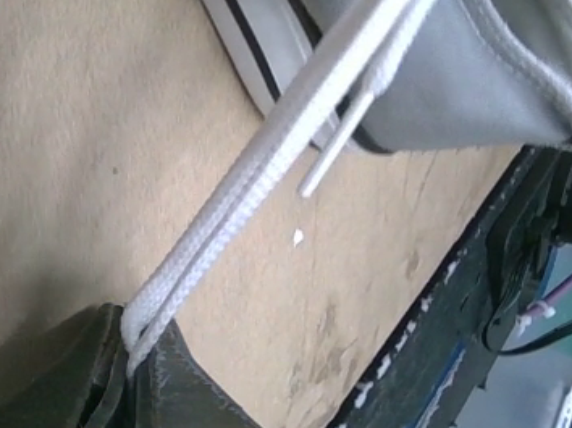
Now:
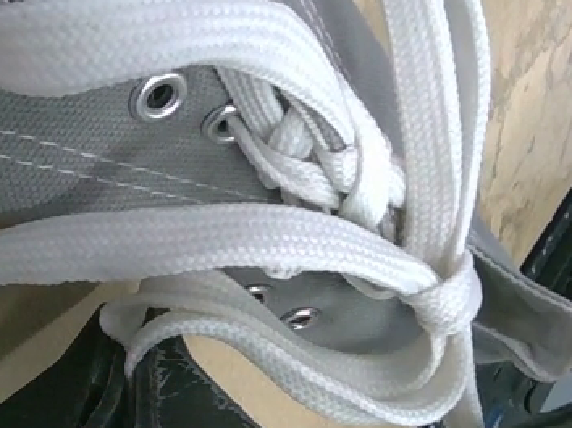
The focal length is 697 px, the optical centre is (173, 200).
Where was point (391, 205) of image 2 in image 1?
out of view
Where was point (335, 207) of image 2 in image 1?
out of view
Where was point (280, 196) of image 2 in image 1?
out of view
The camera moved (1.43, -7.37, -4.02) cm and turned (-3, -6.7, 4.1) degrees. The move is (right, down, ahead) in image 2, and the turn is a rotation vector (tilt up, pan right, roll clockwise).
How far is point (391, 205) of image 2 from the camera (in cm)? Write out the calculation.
In image 1: out of view, so can't triangulate
Depth by eye ≈ 10.7 cm
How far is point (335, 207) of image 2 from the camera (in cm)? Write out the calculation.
In image 1: out of view, so can't triangulate
Depth by eye ≈ 10.7 cm
